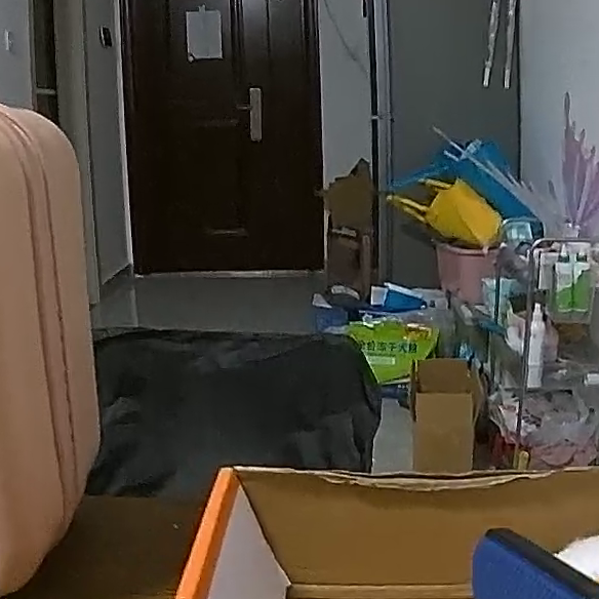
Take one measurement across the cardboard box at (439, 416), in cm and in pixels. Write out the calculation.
Physical span ≈ 17.1 cm
Edges: (413, 416), (476, 416)
Span in the image = 476 - 413 = 63 px
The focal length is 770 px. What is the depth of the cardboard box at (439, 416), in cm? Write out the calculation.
Depth = focal length · physical span / span in the image = 770 · 17.1 / 63 = 209.0 cm
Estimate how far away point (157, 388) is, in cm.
119.3
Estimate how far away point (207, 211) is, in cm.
471.3
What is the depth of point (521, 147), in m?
2.68
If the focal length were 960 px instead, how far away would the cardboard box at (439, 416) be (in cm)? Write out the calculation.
Depth = focal length · physical span / span in the image = 960 · 17.1 / 63 = 260.6 cm
